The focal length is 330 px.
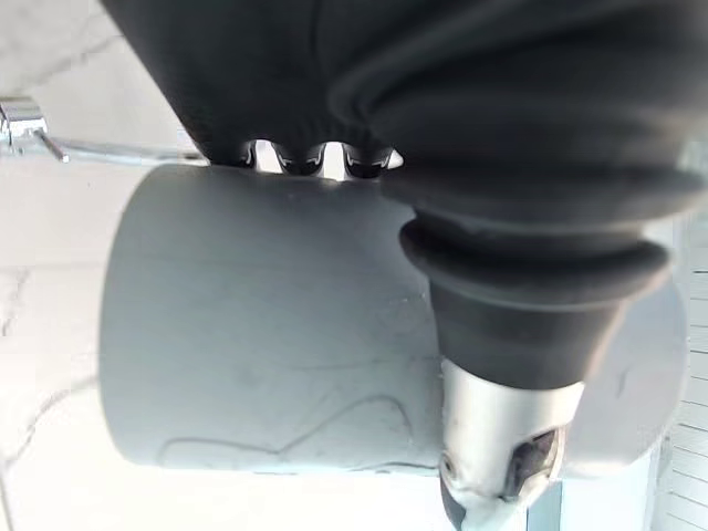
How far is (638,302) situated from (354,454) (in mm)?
83

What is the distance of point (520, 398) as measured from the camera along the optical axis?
6.7cm

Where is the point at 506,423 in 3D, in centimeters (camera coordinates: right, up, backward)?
(2.9, -3.0, -6.8)

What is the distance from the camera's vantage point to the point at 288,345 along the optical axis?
8.1cm

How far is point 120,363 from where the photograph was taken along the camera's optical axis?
0.274 ft

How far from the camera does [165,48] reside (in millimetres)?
64

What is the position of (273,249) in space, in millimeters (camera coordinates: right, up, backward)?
(-24, 7, -90)

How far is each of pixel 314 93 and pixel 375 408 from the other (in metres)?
0.072

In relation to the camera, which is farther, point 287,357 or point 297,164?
point 297,164

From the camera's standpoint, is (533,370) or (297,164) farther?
(297,164)

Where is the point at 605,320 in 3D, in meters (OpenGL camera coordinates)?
(0.044, -0.008, -0.061)

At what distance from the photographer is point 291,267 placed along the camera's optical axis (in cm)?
8.8

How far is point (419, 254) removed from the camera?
67mm

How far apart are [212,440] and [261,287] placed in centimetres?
4.0

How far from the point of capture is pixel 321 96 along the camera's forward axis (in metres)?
0.070

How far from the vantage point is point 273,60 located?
0.210 feet

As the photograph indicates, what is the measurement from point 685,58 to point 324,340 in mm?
79

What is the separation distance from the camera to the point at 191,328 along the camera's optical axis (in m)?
0.083

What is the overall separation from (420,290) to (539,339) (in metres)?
0.033

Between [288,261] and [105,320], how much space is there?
1.90 inches

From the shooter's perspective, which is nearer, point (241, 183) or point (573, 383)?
point (573, 383)
